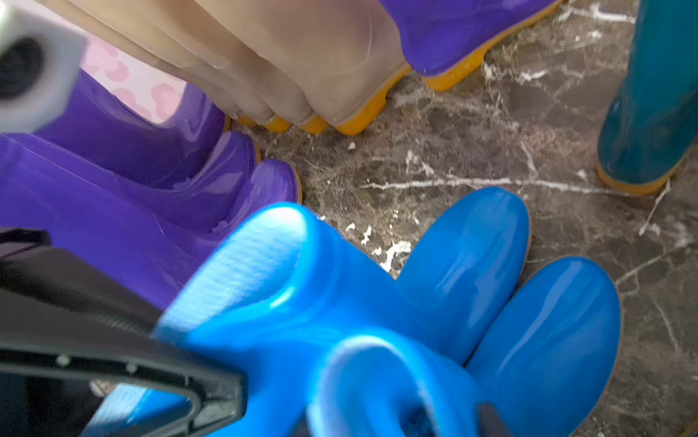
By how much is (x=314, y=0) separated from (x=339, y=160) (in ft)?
0.594

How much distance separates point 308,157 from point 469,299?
0.969ft

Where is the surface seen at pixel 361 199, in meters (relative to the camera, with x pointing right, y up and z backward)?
(0.017, 0.021, -0.432)

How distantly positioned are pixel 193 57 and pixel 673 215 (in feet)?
1.574

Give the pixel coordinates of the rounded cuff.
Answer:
(385, 393)

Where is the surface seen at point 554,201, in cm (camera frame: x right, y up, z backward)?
(19.1, 1.5, -31.6)

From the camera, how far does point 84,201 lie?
30.8 cm

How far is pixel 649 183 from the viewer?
0.255 m

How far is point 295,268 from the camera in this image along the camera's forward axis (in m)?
0.111

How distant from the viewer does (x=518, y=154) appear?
34.6 cm

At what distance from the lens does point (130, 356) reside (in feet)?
0.359

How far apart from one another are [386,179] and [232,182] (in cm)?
20.8

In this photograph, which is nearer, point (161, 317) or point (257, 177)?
point (161, 317)

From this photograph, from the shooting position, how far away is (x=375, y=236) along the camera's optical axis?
1.332 ft

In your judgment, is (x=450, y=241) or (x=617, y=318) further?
(x=450, y=241)

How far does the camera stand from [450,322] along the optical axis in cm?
28.4

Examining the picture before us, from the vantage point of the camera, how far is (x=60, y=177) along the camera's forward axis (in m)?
0.298

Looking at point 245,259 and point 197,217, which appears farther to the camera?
point 197,217
